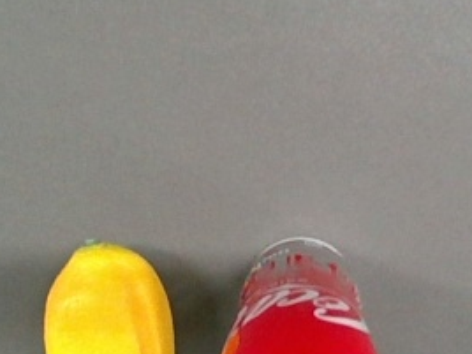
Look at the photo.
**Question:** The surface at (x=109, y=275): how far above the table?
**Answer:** 3.4 centimeters

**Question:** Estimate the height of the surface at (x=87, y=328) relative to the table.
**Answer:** 4.1 centimeters

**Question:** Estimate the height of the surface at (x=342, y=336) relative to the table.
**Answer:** 12.3 centimeters

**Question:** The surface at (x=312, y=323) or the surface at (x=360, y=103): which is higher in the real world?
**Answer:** the surface at (x=312, y=323)

